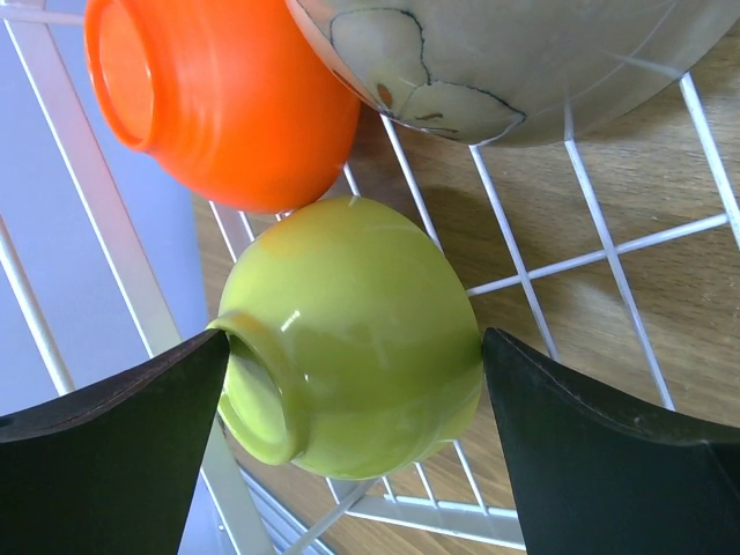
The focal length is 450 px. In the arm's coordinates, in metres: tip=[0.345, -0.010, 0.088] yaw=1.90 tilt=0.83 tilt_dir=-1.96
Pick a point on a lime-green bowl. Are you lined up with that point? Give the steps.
Lime-green bowl: at (370, 289)
Where the gripper would land if lowered straight down: (353, 340)
Error right in the picture ≈ 0.008 m
Error up in the picture ≈ 0.020 m
Picture right, in the arm's axes = (cos(yaw), sin(yaw)) = (cos(1.90), sin(1.90)) = (-0.323, 0.946)
Picture up, in the arm's axes = (-sin(yaw), cos(yaw)) = (-0.946, -0.323)
Move = error right × picture right + error up × picture up = 0.008 × (-0.323, 0.946) + 0.020 × (-0.946, -0.323) = (-0.022, 0.001) m
New position = tip + move = (0.345, -0.010) + (-0.022, 0.001) = (0.323, -0.009) m
Length of the move = √((-0.022)² + 0.001²) = 0.022 m
Lined up (within 0.02 m)? 0.022 ≥ 0.02, so no
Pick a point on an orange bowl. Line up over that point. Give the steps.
Orange bowl: at (220, 98)
Where the gripper would land if lowered straight down: (353, 340)
Error right in the picture ≈ -0.039 m
Error up in the picture ≈ 0.075 m
Picture right, in the arm's axes = (cos(yaw), sin(yaw)) = (cos(1.90), sin(1.90)) = (-0.323, 0.946)
Picture up, in the arm's axes = (-sin(yaw), cos(yaw)) = (-0.946, -0.323)
Move = error right × picture right + error up × picture up = -0.039 × (-0.323, 0.946) + 0.075 × (-0.946, -0.323) = (-0.058, -0.061) m
New position = tip + move = (0.345, -0.010) + (-0.058, -0.061) = (0.287, -0.071) m
Length of the move = √((-0.058)² + (-0.061)²) = 0.084 m
Already lined up (within 0.02 m)? 0.084 ≥ 0.02, so no
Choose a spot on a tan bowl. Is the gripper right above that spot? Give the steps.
Tan bowl: at (509, 59)
Where the gripper would land if lowered straight down: (353, 340)
Error right in the picture ≈ 0.053 m
Error up in the picture ≈ 0.079 m
Picture right, in the arm's axes = (cos(yaw), sin(yaw)) = (cos(1.90), sin(1.90)) = (-0.323, 0.946)
Picture up, in the arm's axes = (-sin(yaw), cos(yaw)) = (-0.946, -0.323)
Move = error right × picture right + error up × picture up = 0.053 × (-0.323, 0.946) + 0.079 × (-0.946, -0.323) = (-0.092, 0.025) m
New position = tip + move = (0.345, -0.010) + (-0.092, 0.025) = (0.253, 0.015) m
Length of the move = √((-0.092)² + 0.025²) = 0.095 m
Lined up (within 0.02 m)? 0.095 ≥ 0.02, so no
